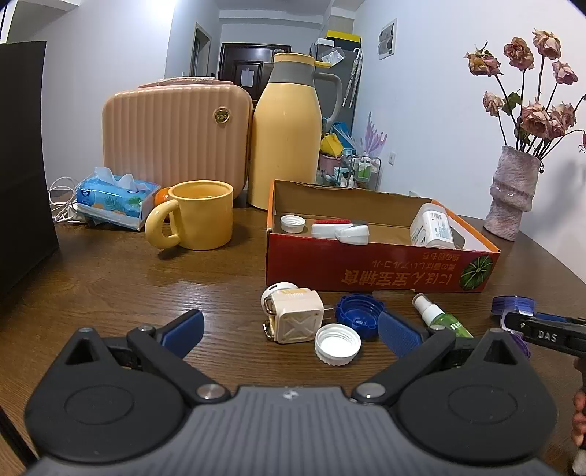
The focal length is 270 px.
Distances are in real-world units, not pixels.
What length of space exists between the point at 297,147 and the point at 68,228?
0.462 meters

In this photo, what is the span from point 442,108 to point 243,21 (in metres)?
4.120

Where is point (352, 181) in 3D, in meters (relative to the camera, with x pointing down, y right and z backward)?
(-0.499, 0.476, -2.101)

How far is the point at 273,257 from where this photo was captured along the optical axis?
0.292 metres

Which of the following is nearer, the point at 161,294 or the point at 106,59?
the point at 161,294

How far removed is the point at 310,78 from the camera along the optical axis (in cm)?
45.8

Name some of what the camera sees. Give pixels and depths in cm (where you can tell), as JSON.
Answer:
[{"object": "blue cap", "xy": [357, 315]}, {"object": "cream plug adapter", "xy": [297, 319], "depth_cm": 22.9}, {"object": "black block", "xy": [22, 164]}, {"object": "pink ribbed case", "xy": [176, 135], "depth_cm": 44.4}, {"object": "white cap", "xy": [337, 344], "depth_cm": 22.8}, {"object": "red cardboard box", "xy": [366, 263], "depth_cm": 29.9}]

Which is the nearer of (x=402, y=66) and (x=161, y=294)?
(x=161, y=294)

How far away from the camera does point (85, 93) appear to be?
77.50 inches

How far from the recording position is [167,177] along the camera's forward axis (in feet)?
1.571

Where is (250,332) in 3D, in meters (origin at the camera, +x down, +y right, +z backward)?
(0.083, -0.040, -0.250)

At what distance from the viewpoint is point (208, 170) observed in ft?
1.583

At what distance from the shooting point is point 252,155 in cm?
50.5

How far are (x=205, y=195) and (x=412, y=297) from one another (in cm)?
34.4

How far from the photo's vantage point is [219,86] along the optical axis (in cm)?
41.7

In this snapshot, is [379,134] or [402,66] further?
[379,134]

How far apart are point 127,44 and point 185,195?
2826 millimetres

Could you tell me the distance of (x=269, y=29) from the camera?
139.68 inches
